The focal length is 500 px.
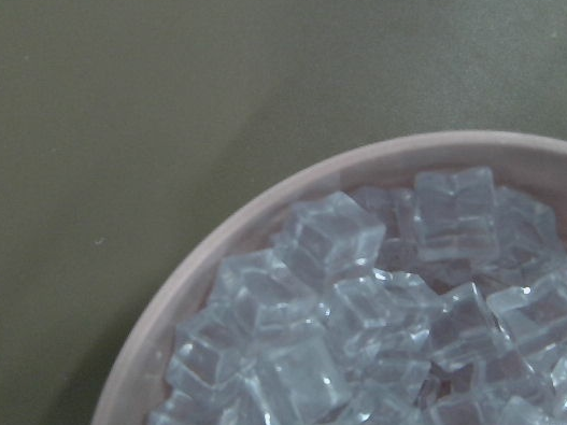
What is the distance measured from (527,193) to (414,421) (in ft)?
0.275

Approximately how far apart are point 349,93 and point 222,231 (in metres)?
0.105

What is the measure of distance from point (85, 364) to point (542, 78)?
243 millimetres

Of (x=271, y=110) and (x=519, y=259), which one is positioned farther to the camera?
(x=271, y=110)

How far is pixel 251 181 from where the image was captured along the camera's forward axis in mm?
223

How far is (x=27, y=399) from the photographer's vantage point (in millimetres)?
222

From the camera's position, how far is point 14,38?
0.733 ft

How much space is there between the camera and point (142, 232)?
0.732 ft

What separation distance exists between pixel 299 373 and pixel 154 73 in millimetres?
148

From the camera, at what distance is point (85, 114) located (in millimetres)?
224

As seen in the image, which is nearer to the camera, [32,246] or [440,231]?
[440,231]

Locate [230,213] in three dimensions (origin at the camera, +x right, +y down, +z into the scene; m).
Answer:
(-0.024, 0.000, 0.224)

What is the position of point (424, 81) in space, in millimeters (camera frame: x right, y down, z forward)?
(65, -60, 225)

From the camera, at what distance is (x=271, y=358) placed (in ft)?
0.488

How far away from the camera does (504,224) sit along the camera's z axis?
16.6 centimetres

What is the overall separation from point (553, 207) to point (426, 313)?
5.8 cm

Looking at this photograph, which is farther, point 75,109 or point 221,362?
point 75,109

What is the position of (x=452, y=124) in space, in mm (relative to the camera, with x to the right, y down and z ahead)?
(77, -40, 224)

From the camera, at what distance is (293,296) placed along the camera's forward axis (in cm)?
15.2

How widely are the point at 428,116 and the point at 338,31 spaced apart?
5.7cm

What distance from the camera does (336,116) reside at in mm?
224
